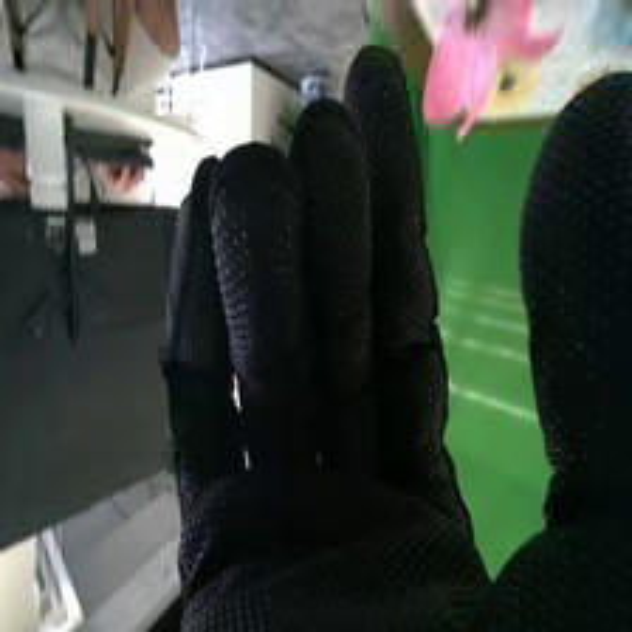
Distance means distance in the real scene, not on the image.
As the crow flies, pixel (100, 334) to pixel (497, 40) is 775 mm.
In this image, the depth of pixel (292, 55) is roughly 2760 mm.
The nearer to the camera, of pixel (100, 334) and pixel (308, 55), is pixel (100, 334).
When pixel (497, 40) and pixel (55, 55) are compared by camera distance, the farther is pixel (55, 55).
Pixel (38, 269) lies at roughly 604 mm from the camera.
